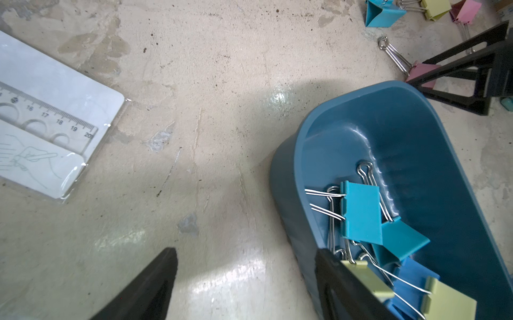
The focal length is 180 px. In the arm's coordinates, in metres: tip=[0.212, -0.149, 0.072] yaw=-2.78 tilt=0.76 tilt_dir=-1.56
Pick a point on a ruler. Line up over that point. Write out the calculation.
Ruler: at (41, 121)
Where the gripper would land: (229, 237)
Error right in the image ≈ -0.131 m
Error up in the image ≈ 0.076 m
Image right, in the arm's axes = (cos(yaw), sin(yaw)) = (cos(-2.78), sin(-2.78)) = (-0.935, -0.354)
Image up, in the arm's axes = (-sin(yaw), cos(yaw)) = (0.354, -0.935)
Move = error right × image right + error up × image up = -0.131 × (-0.935, -0.354) + 0.076 × (0.354, -0.935) = (0.149, -0.025) m
New position = tip + move = (0.212, -0.149) + (0.149, -0.025) = (0.361, -0.174) m
Distance to move = √(0.149² + (-0.025)²) = 0.151 m
Lined up to begin with (within 0.02 m)? 0.151 ≥ 0.02, so no
